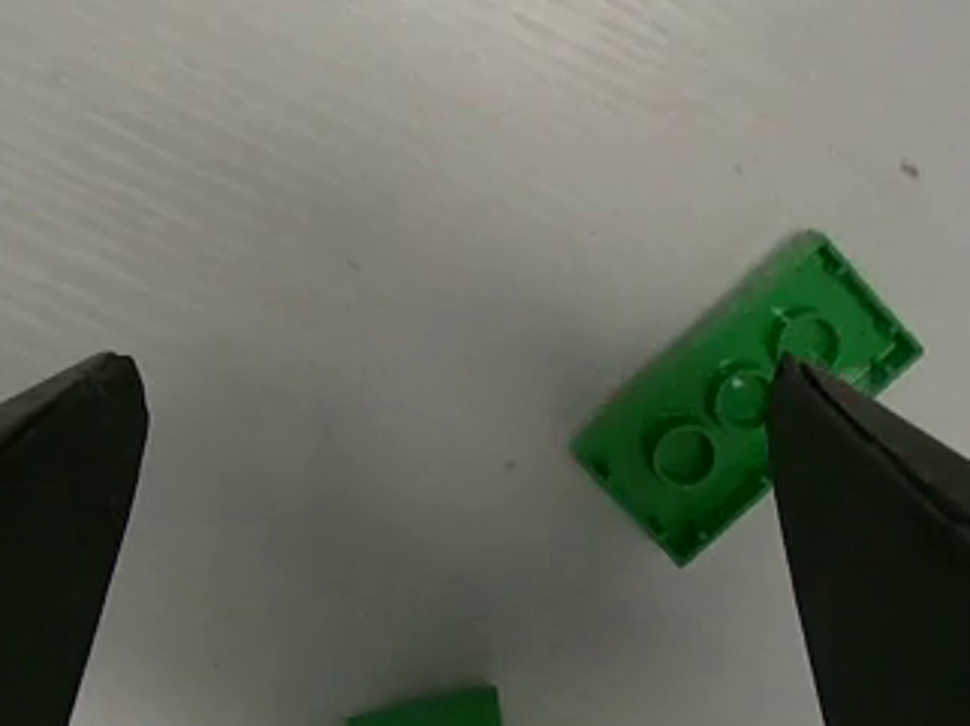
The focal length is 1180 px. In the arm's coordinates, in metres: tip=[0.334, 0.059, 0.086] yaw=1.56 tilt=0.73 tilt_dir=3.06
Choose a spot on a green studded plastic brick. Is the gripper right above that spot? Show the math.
Green studded plastic brick: at (673, 447)
Going straight down, the gripper lands at: (445, 269)
Offset right in the picture ≈ 0.044 m
Offset up in the picture ≈ -0.035 m
Picture right, in the arm's axes = (cos(yaw), sin(yaw)) = (cos(1.56), sin(1.56)) = (0.011, 1.000)
Picture up, in the arm's axes = (-sin(yaw), cos(yaw)) = (-1.000, 0.011)
Move = offset right × picture right + offset up × picture up = 0.044 × (0.011, 1.000) + (-0.035) × (-1.000, 0.011) = (0.035, 0.044) m
Goal = tip + move = (0.334, 0.059) + (0.035, 0.044) = (0.369, 0.103) m
Length of the move = √(0.035² + 0.044²) = 0.056 m
Lined up (within 0.02 m)? 0.056 ≥ 0.02, so no
